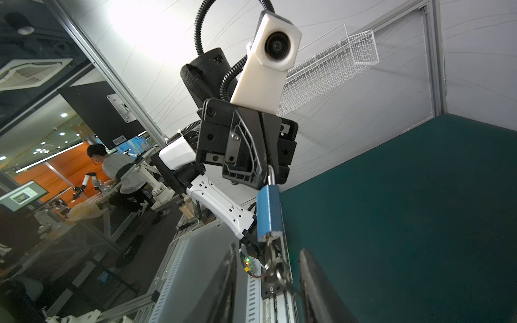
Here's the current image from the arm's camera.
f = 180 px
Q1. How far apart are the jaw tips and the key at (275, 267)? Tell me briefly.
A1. From the end effector fingertips to the key at (275, 267) it is 0.016 meters.

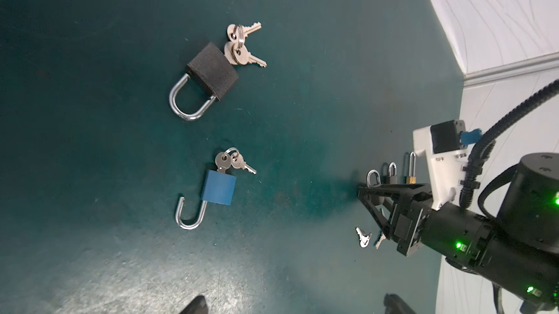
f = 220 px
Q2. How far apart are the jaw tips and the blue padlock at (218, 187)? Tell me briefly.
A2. From the end effector fingertips to the blue padlock at (218, 187) it is 0.121 meters.

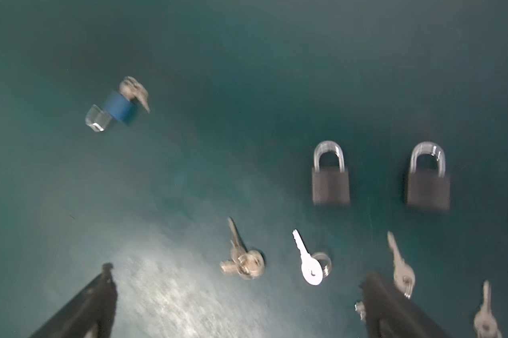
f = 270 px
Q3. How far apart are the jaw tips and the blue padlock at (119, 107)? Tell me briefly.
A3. From the end effector fingertips to the blue padlock at (119, 107) it is 0.262 meters.

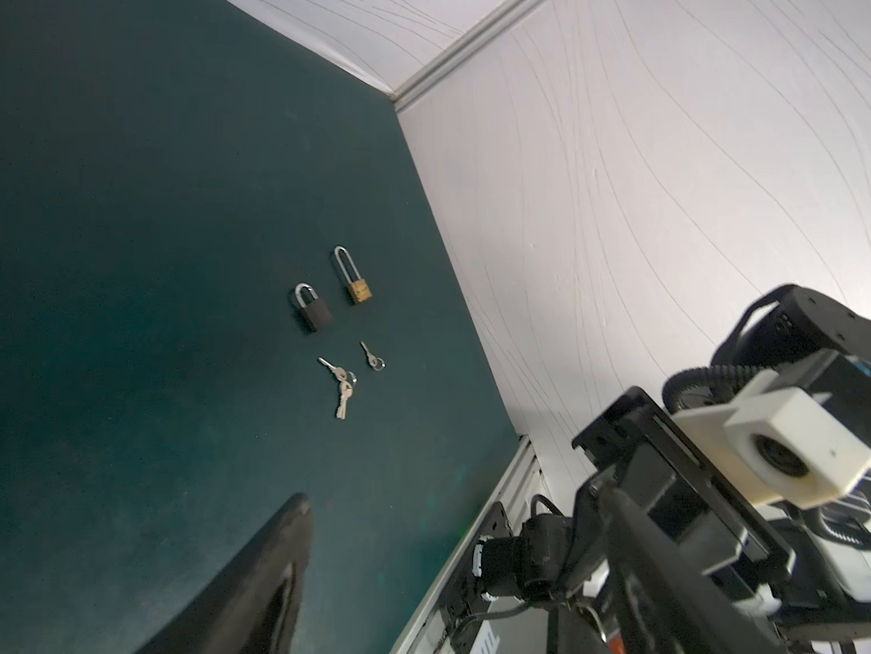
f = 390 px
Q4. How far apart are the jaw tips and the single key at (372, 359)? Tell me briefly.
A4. From the end effector fingertips to the single key at (372, 359) it is 0.409 meters.

